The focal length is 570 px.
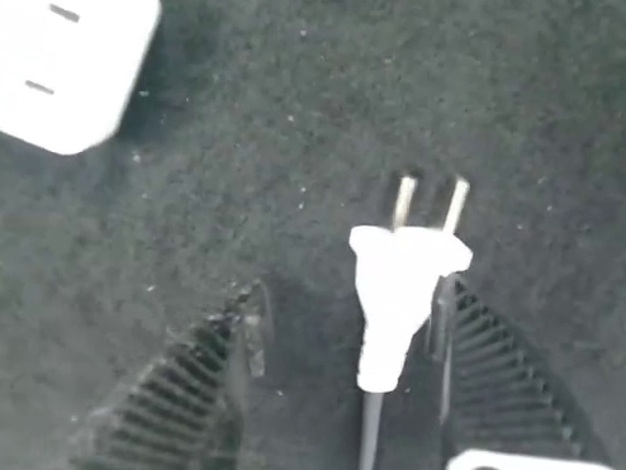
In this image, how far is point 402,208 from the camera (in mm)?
126

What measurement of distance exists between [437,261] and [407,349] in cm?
2.6

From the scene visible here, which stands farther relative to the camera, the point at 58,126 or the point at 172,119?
the point at 172,119

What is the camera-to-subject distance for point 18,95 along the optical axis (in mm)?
90

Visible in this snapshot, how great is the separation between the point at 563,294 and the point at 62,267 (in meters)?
0.115

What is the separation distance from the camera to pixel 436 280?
124mm

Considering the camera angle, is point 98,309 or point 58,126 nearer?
point 58,126

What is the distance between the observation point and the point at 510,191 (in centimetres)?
13.0

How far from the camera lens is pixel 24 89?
0.294 feet

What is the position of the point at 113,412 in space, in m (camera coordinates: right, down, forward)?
(-0.031, 0.028, 0.091)

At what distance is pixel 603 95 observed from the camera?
0.126 meters

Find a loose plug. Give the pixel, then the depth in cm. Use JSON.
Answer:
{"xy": [398, 278], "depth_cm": 12.4}

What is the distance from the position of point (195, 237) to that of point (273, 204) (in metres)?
0.018

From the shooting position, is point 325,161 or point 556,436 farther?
point 325,161

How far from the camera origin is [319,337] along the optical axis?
134 millimetres

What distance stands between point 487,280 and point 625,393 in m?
0.055

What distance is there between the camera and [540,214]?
0.133m

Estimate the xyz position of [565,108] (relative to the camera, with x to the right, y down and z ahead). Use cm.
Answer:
(5.5, -2.8, 12.5)
